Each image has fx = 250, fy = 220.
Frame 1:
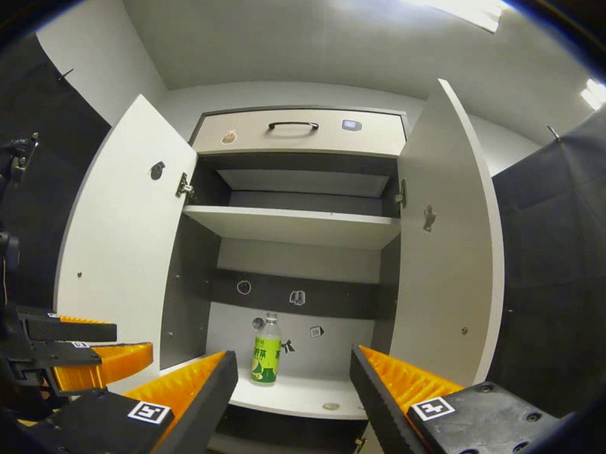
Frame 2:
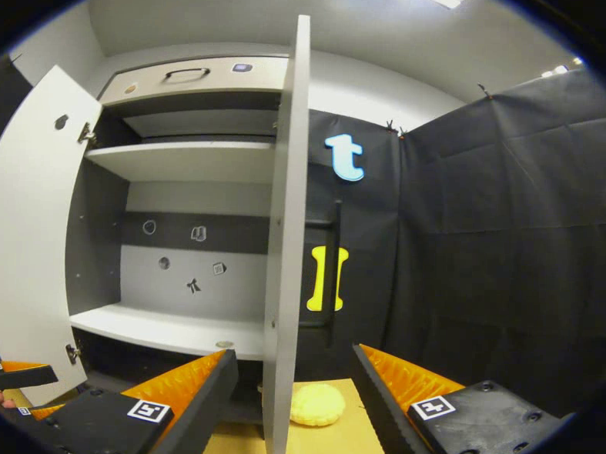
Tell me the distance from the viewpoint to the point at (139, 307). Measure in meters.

~0.554 metres.

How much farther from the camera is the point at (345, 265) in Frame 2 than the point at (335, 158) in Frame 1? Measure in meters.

0.542 metres.

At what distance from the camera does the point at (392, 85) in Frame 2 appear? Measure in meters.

~1.991 metres.

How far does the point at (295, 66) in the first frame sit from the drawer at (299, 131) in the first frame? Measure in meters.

~1.988 metres.

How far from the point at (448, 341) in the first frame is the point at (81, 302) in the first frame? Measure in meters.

~0.457 metres.

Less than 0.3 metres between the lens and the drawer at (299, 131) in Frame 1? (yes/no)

No.

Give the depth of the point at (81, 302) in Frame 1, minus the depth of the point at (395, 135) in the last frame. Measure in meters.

-0.991 metres.

